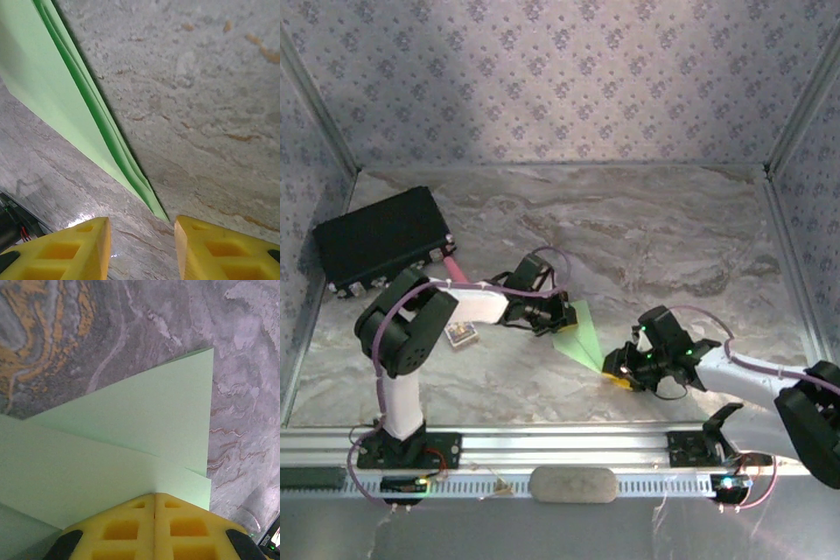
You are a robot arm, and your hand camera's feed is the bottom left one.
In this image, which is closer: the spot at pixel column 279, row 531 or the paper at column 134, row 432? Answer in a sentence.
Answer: Comparing how far the spot at pixel column 279, row 531 and the paper at column 134, row 432 are from the camera, the nearer is the paper at column 134, row 432.
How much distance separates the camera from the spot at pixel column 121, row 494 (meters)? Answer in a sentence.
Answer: Along the camera's viewing axis, the spot at pixel column 121, row 494 is 0.076 m out.
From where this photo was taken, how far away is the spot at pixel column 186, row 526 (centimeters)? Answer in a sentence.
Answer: The spot at pixel column 186, row 526 appears at a camera distance of 7.1 cm.
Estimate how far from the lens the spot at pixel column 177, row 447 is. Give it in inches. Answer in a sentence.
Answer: Measured from the camera, the spot at pixel column 177, row 447 is 3.6 in away.
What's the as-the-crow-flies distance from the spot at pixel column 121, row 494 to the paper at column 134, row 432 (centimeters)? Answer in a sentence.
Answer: Taking depth into account, the spot at pixel column 121, row 494 and the paper at column 134, row 432 are 2.2 cm apart.
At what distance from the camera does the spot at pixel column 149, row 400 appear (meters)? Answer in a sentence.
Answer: The spot at pixel column 149, row 400 is at a depth of 0.072 m.
